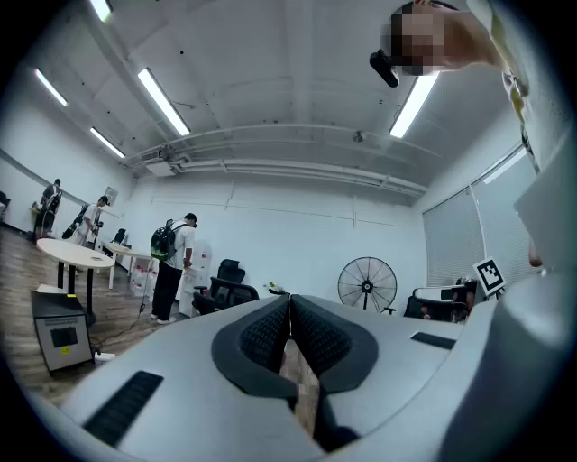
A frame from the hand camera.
How far from the camera would you say the point at column 372, row 247 is? Give it in m. Round it. Answer: approximately 2.6 metres
Given 7 metres, is the point at column 304, row 233 nearer the camera than that? Answer: yes
Estimate the distance between the camera and the point at column 387, row 148. Give it in m. Round it. Answer: approximately 2.6 metres
Can you tell me whether the point at column 187, row 299 or the point at column 298, row 184 is closer to the camera? Answer: the point at column 187, row 299
Check whether the distance from the camera to the point at column 333, row 200 is below 6.2 metres. Answer: yes
How far is the point at column 313, row 130 away from the point at column 298, row 184? Give it in m. Round it. Answer: approximately 1.3 metres
Would you say the point at column 313, row 130 lies more than 5 metres from where the camera is? Answer: no
